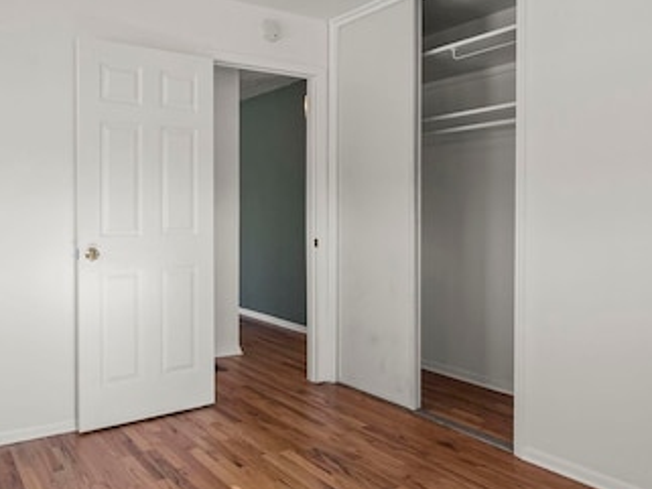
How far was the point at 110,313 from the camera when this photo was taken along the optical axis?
3.42 m

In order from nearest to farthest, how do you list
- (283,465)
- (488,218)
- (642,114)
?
1. (642,114)
2. (283,465)
3. (488,218)

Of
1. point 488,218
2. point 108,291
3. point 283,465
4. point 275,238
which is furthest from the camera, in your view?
point 275,238

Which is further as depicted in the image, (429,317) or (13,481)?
(429,317)

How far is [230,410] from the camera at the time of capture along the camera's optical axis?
3690mm

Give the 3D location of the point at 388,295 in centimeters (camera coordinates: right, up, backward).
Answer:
(40, -32, -379)

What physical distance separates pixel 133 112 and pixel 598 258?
253cm

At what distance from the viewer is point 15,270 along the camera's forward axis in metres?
3.20

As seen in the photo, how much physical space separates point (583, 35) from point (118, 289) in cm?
269

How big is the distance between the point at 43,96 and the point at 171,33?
83 cm

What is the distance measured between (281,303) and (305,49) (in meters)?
3.10

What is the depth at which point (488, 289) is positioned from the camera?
4.20m

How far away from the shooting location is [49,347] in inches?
130

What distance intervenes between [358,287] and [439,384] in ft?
3.04

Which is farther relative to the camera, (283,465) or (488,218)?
(488,218)

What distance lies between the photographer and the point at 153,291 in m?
3.56

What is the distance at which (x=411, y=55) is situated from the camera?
140 inches

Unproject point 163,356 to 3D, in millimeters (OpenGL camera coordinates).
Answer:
(-937, -650, -3596)

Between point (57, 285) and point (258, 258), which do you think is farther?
point (258, 258)

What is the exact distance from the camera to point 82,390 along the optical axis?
3328 mm

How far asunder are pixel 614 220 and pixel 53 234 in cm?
277

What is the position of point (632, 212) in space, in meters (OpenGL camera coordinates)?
(1.27, 0.13, -2.44)

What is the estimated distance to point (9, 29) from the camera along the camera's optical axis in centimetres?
316
